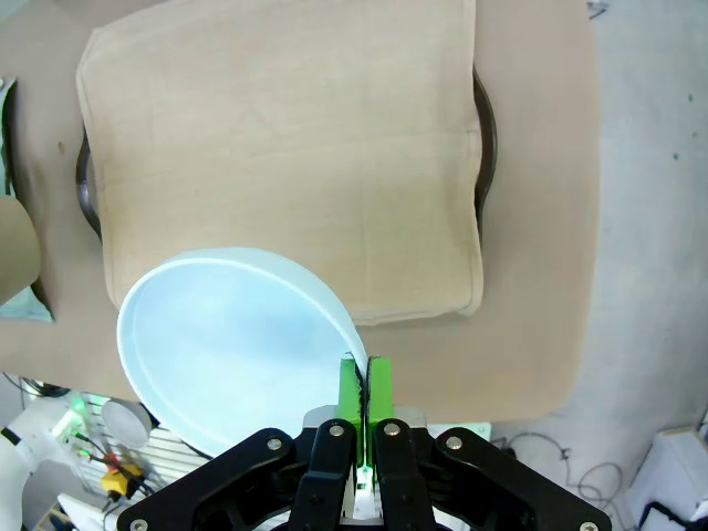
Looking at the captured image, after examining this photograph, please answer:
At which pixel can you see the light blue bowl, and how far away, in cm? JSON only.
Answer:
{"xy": [227, 332], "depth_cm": 17.8}

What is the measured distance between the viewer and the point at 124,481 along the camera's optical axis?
715 mm

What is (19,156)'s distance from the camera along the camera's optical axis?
0.394 metres

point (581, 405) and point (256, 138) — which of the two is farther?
point (581, 405)

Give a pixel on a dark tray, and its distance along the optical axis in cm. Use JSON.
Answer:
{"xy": [486, 144], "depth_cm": 30.1}

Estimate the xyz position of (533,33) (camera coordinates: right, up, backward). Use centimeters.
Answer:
(15.9, 21.4, -29.1)

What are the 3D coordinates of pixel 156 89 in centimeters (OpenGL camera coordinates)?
(-20.1, 18.6, -34.4)

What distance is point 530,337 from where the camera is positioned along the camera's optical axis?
388 mm

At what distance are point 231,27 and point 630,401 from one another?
1.856 meters

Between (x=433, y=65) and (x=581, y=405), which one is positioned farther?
(x=581, y=405)

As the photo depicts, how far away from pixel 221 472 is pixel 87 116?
41.8 cm

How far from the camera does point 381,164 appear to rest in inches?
13.54

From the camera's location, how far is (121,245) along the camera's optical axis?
1.302 ft

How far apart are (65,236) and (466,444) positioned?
1.715 ft

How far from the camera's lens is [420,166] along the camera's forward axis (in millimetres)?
340

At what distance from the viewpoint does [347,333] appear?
0.453 ft

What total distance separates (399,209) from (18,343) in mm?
663

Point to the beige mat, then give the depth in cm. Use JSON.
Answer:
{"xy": [288, 144], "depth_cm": 34.9}

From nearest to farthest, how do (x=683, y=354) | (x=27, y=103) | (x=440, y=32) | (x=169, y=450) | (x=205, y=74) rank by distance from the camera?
(x=440, y=32) → (x=205, y=74) → (x=27, y=103) → (x=169, y=450) → (x=683, y=354)

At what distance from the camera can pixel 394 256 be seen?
36.5cm
